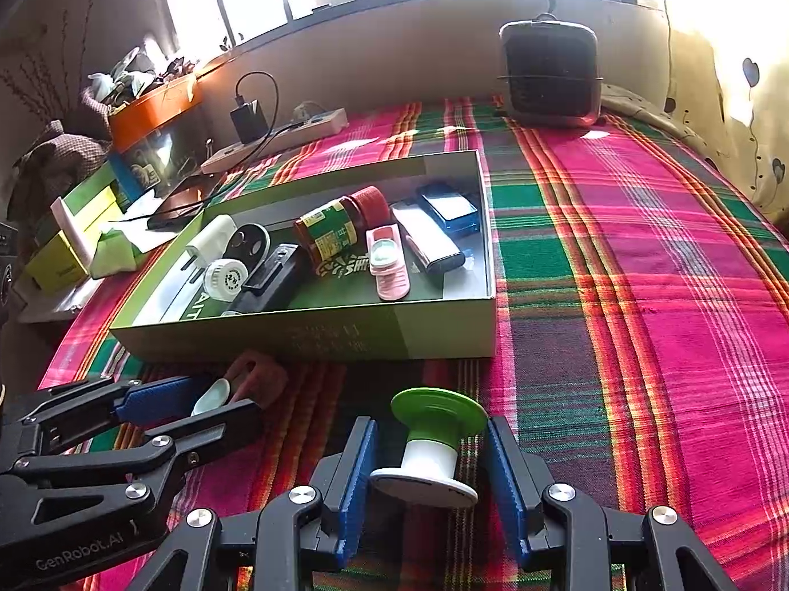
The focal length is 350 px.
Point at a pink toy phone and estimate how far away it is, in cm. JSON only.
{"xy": [386, 253], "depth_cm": 17.1}
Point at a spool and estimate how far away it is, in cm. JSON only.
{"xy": [440, 418], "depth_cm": 11.0}
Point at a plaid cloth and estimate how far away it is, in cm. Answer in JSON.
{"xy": [672, 358], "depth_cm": 13.2}
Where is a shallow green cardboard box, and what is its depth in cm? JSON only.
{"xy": [411, 328], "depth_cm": 13.8}
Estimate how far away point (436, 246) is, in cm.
18.7
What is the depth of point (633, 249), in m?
0.181
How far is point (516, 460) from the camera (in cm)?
9.2
